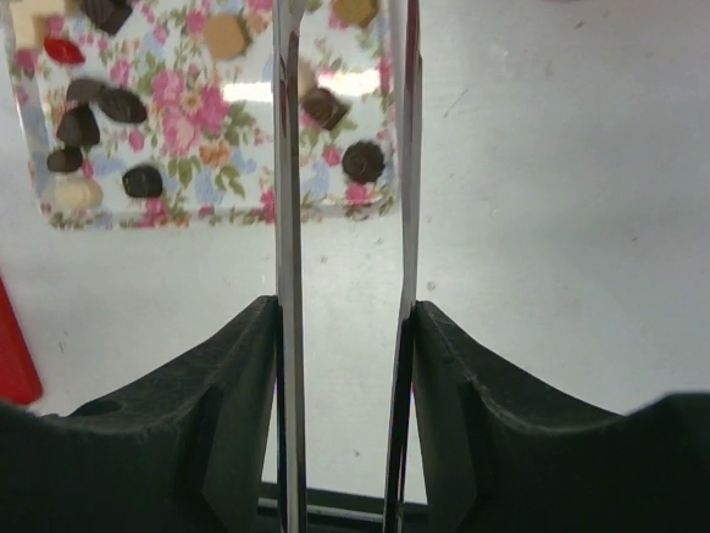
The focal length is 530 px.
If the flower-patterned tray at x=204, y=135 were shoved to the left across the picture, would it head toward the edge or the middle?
The edge.
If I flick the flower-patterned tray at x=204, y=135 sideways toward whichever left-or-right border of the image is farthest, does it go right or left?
Right.
